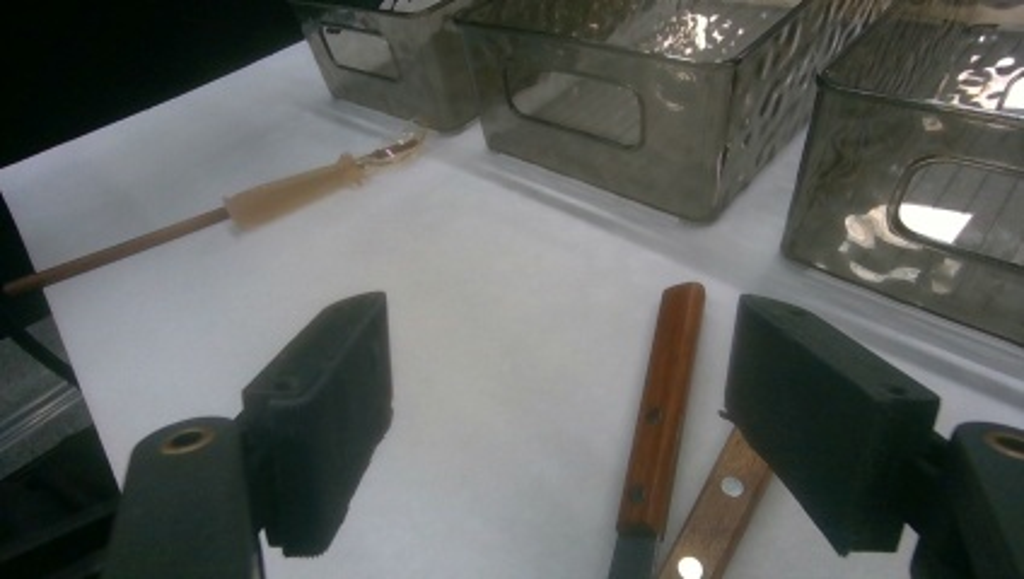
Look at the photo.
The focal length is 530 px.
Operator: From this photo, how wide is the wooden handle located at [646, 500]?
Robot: Roughly 0.5 inches.
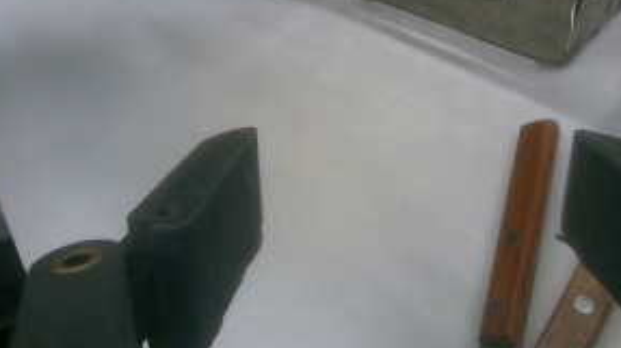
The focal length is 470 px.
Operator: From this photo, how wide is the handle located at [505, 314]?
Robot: Roughly 0.6 inches.
